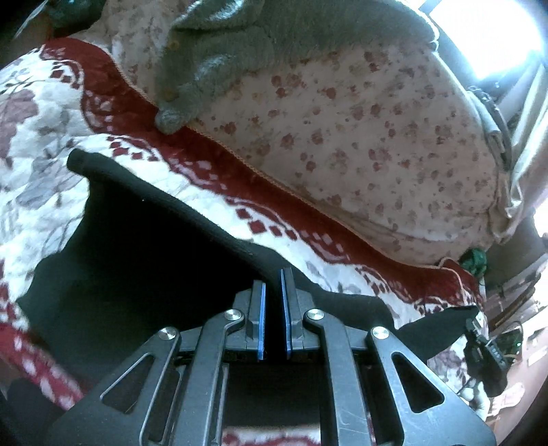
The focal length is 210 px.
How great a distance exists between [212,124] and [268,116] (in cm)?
11.0

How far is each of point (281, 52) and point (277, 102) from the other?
11.1 cm

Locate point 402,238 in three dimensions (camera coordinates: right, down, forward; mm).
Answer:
(348, 37, 482)

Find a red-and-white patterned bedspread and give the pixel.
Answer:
(44, 113)

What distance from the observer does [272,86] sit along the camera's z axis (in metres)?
0.352

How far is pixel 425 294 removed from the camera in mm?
472

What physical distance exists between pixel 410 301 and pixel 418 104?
19.89 inches

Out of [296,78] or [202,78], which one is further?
[296,78]

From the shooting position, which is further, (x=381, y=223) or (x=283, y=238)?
(x=381, y=223)

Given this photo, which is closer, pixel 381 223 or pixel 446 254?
pixel 381 223

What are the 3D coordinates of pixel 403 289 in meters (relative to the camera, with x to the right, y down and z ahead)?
(0.353, 0.173, 0.466)

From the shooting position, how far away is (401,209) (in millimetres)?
456

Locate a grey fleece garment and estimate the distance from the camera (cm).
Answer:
[219, 58], 27.9 cm

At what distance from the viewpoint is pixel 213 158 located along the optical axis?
1.205ft

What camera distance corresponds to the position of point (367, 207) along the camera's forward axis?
443mm

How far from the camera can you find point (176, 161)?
0.320 metres

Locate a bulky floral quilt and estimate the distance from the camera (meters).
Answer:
[274,206], 0.382 meters

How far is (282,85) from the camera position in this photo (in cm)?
35.3

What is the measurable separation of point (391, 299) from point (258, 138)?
1.475 feet

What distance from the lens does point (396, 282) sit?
0.468m
